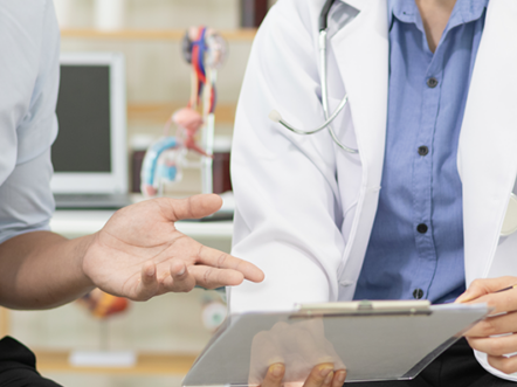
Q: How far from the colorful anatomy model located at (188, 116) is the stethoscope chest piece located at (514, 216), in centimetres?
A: 82.9 centimetres
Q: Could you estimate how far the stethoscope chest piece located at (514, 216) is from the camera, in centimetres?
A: 116.5 centimetres
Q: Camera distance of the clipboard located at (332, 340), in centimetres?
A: 99.0 centimetres
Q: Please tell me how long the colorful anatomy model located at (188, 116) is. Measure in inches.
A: 12.4 inches
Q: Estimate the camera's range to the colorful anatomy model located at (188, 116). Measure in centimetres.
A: 183.1 centimetres
